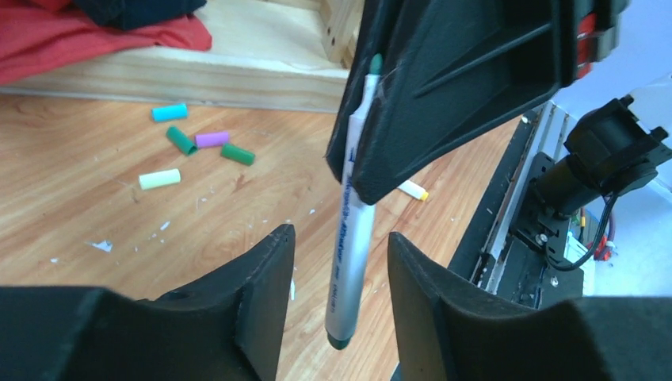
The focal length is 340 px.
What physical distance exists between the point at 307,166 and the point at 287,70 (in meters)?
0.099

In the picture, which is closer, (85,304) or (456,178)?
(85,304)

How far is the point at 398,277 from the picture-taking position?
0.114 meters

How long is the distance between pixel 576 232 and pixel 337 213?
0.345 m

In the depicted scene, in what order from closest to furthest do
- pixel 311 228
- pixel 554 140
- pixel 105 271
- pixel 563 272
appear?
pixel 105 271 → pixel 311 228 → pixel 563 272 → pixel 554 140

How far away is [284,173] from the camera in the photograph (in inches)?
13.30

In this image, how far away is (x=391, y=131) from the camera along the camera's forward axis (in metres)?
0.108

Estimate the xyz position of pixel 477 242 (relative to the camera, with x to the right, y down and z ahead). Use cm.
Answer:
(15.3, 5.5, 38.7)

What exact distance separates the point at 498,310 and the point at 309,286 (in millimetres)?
229

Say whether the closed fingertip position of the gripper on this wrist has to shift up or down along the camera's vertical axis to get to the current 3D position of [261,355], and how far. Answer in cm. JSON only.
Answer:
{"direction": "down", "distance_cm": 2.5}

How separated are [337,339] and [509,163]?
453 mm

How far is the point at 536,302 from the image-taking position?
35.4 cm

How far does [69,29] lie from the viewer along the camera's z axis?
0.257 metres

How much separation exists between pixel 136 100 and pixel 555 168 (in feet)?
1.578

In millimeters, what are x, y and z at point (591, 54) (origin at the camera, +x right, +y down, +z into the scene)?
(82, -46, 111)

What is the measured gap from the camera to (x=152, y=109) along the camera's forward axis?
0.312 metres

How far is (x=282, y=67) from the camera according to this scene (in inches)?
13.57

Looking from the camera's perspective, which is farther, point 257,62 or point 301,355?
point 257,62

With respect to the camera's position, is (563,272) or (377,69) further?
(563,272)

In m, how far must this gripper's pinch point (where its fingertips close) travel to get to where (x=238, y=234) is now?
0.161

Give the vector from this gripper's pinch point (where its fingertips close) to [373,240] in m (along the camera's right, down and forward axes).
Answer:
(0.031, 0.026, 0.181)

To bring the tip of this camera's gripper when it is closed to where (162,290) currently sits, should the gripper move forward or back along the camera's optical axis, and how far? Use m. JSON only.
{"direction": "forward", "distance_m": 0.091}

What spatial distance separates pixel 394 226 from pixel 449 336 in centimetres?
28.9

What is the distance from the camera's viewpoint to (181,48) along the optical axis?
326 millimetres

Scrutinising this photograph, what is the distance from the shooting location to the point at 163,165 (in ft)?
0.971

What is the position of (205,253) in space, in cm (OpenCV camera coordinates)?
(-10.7, 4.6, 26.6)

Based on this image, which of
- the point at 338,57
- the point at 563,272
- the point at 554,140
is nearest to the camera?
the point at 563,272
